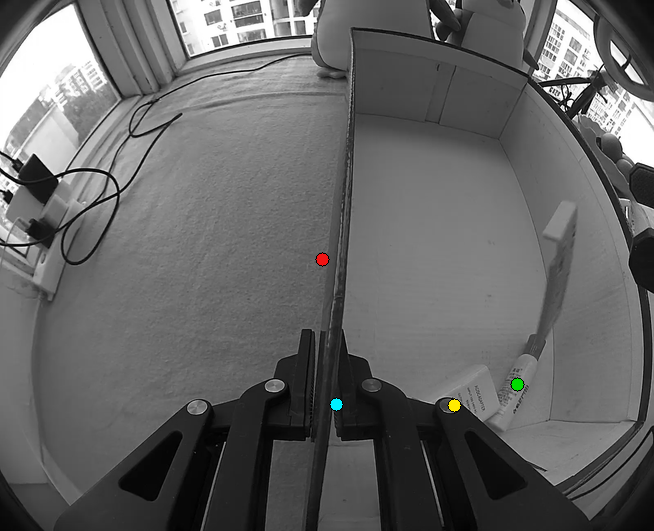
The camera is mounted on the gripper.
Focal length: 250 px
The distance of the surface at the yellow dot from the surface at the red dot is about 13 centimetres.
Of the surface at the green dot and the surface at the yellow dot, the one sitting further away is the surface at the green dot.
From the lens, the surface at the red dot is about 17 centimetres away.
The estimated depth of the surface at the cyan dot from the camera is 7 centimetres.
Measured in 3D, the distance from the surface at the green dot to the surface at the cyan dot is 13 centimetres.
